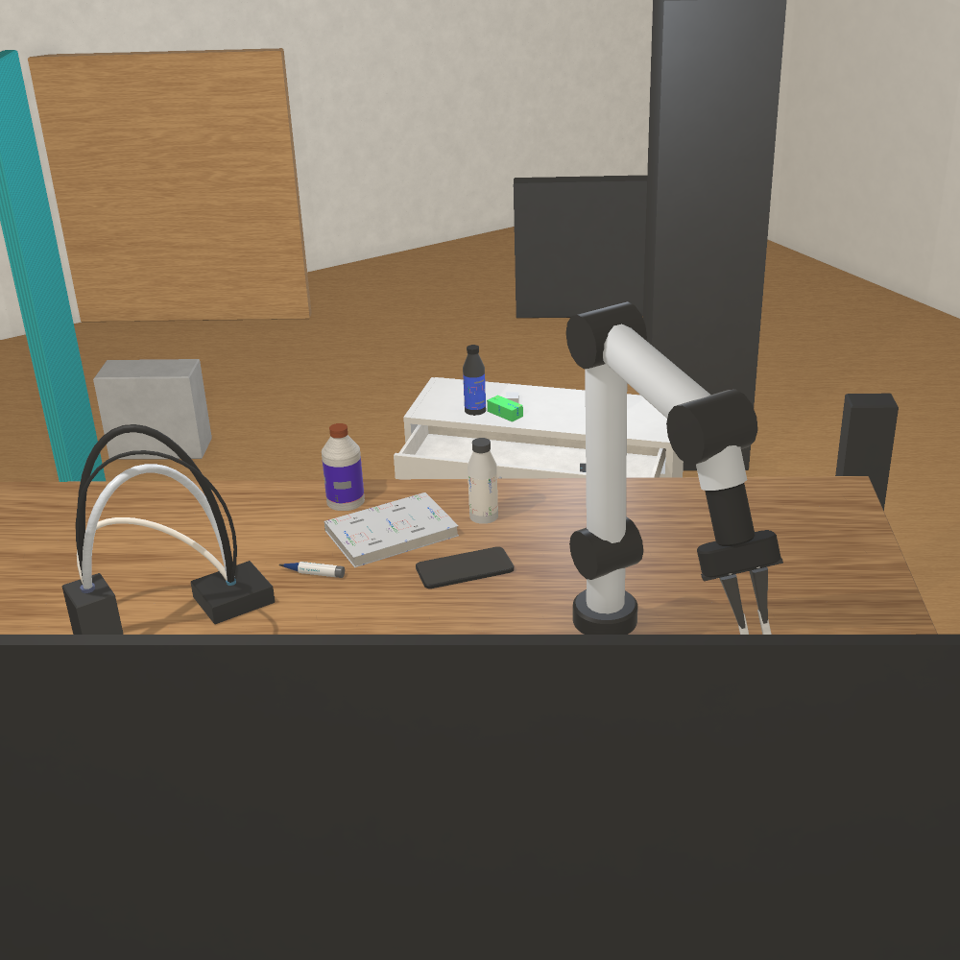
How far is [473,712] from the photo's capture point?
1.485m

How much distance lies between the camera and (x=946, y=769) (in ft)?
4.908

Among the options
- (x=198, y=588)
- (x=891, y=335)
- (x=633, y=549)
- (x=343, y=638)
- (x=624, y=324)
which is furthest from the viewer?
(x=891, y=335)

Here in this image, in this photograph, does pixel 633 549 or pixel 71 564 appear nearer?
pixel 633 549

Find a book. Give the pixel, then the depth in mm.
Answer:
[391, 529], 2097 mm

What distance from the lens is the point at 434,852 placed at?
159.9cm

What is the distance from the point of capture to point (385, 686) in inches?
57.96

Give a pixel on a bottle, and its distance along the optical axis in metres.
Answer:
(482,483), 2.101 metres

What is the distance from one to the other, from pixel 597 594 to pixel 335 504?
557 millimetres

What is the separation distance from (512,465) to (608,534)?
1205 millimetres

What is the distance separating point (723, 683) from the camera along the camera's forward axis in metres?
1.448

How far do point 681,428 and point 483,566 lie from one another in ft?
1.963

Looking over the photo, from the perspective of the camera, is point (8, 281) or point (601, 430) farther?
point (8, 281)

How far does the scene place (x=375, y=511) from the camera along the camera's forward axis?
7.049ft

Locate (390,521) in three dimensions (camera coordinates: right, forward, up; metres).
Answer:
(-0.148, 2.118, -0.069)

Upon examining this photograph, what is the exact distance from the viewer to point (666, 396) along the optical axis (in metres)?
1.534

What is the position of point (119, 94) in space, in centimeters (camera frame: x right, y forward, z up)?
(-126.4, 450.5, 135.2)

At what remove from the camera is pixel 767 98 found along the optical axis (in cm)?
324.1

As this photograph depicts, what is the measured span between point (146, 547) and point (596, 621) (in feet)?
2.529
